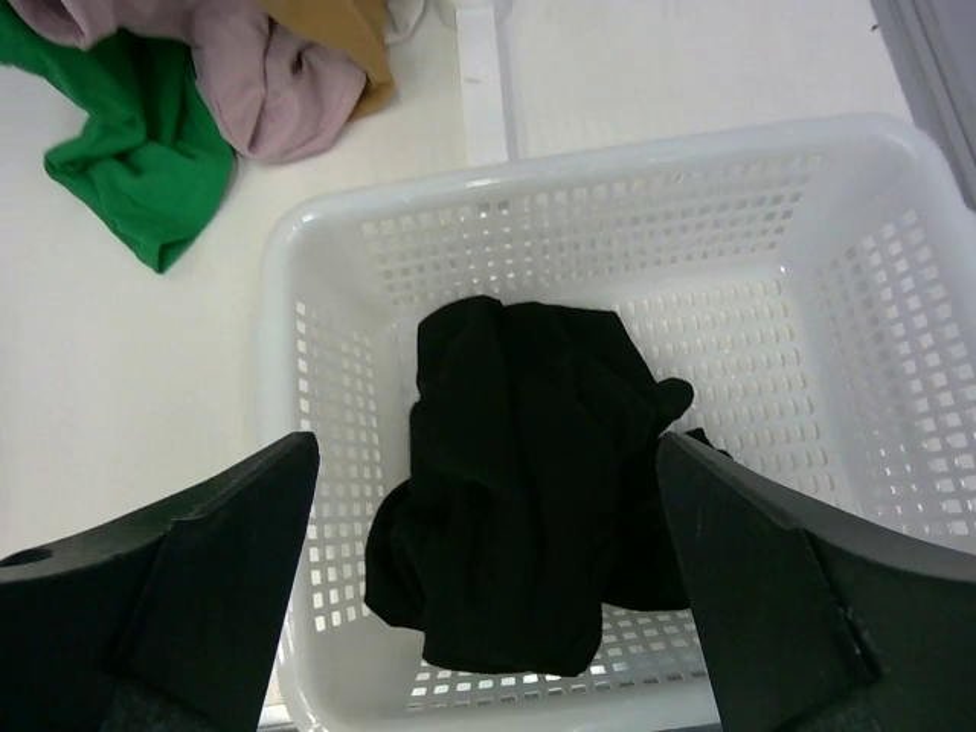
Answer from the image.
Q1. Depth estimate for the white basket at (x=784, y=267), please.
A1. Approx. 0.384 m.

Q2. Does the white basket at (x=784, y=267) lie left or right of the jaws?
A2. Right.

Q3. Which direction and how far sideways to align the fingertips with the green cloth at (x=147, y=163)?
A3. Left by 0.241 m.

Q4. Depth estimate for the green cloth at (x=147, y=163), please.
A4. Approx. 0.416 m.

